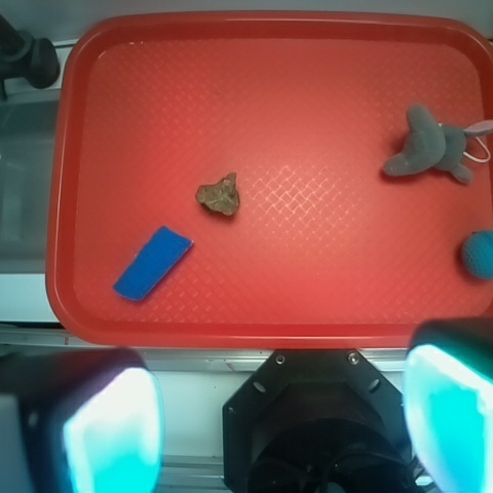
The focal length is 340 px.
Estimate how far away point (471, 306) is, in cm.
29.1
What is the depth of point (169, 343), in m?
0.28
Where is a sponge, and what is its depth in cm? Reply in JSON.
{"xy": [152, 264], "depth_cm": 28.2}
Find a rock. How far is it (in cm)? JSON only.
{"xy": [218, 193], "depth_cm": 27.2}
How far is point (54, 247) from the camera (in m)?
0.28
